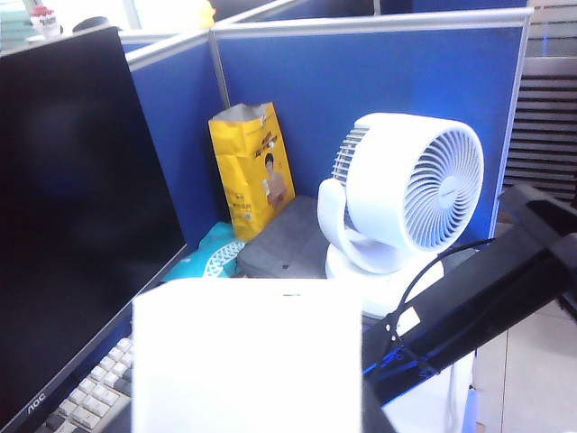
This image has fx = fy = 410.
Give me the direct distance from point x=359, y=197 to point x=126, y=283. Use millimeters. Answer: My estimate is 357 millimetres.
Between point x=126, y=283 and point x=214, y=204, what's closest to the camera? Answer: I'd say point x=126, y=283.
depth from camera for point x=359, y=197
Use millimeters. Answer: 577 millimetres, roughly.
